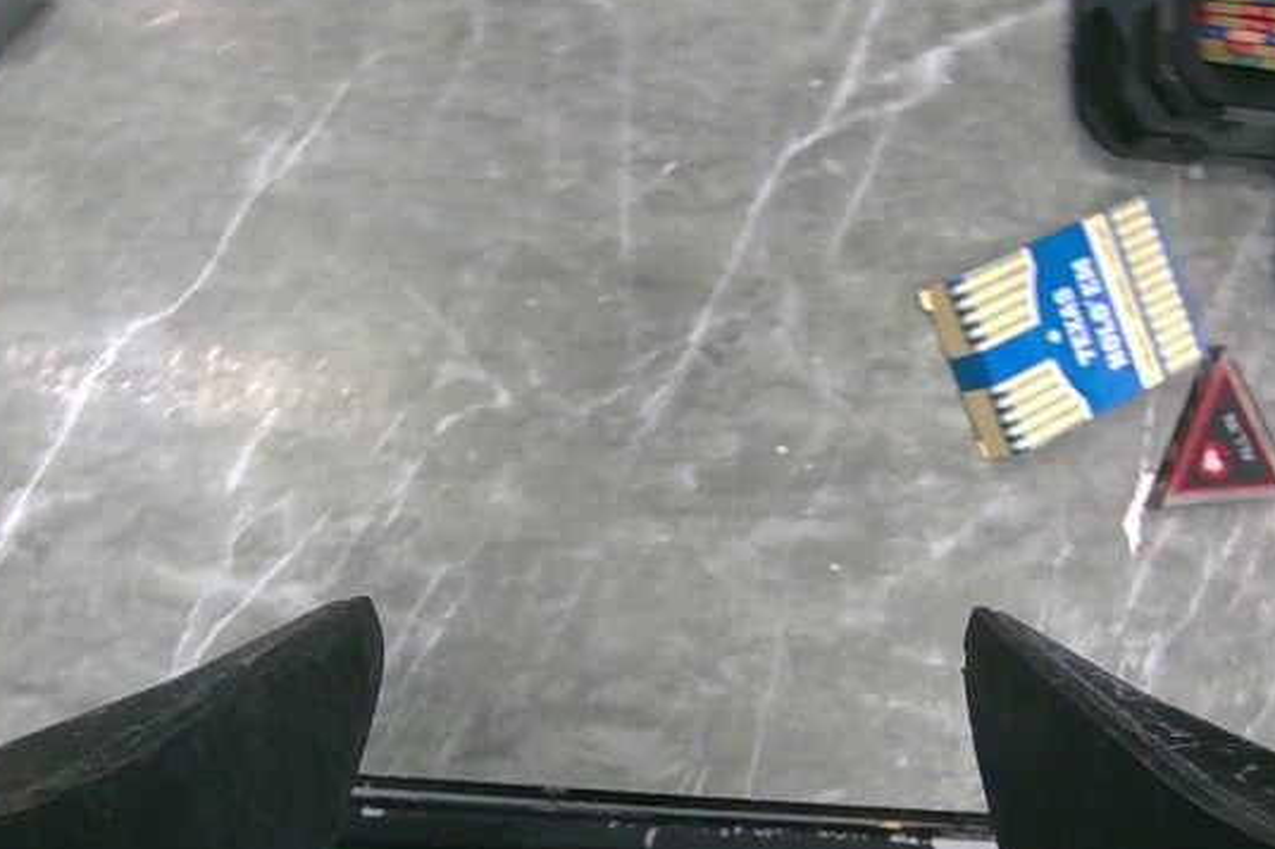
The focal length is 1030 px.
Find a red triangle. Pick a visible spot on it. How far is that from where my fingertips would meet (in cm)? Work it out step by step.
Where the fingertips would meet: pixel (667, 630), depth: about 14.9 cm
Red triangle: pixel (1221, 461), depth: about 39.8 cm
Forward = object depth - fingertip depth = 39.8 - 14.9 = 24.9 cm
Right of the fingertips: about 20.5 cm
Down from the fingertips: about -3.6 cm
Total distance = sqrt(forward^2 + right^2 + down^2) = sqrt(24.9^2 + 20.5^2 + (-3.6)^2) = 32.5 cm
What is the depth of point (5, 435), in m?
0.276
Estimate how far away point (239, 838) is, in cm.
10.6
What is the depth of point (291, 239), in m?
0.299
